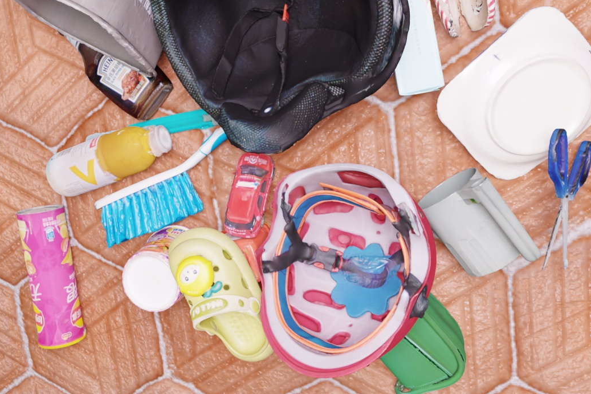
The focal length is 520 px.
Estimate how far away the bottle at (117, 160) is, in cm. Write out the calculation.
Opposite edges: (47, 181), (170, 135)
Real size across the view ≈ 18.4 cm
Size in pixels = √((170 - 47)² + (181 - 135)²) = 131 px
Depth = focal length × real size / size in pixels = 520 × 18.4 / 131 = 73.0 cm
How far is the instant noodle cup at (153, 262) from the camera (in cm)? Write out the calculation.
Opposite edges: (160, 229), (160, 311)
Real size across the view ≈ 11.5 cm
Size in pixels = 311 - 229 = 82 px
Depth = focal length × real size / size in pixels = 520 × 11.5 / 82 = 72.9 cm
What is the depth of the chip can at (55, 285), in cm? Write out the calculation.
Opposite edges: (40, 206), (63, 347)
Real size across the view ≈ 21.9 cm
Size in pixels = √((63 - 40)² + (347 - 206)²) = 143 px
Depth = focal length × real size / size in pixels = 520 × 21.9 / 143 = 79.6 cm
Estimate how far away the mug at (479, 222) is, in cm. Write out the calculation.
Opposite edges: (443, 181), (505, 266)
Real size across the view ≈ 12.0 cm
Size in pixels = √((505 - 443)² + (266 - 181)²) = 105 px
Depth = focal length × real size / size in pixels = 520 × 12.0 / 105 = 59.4 cm
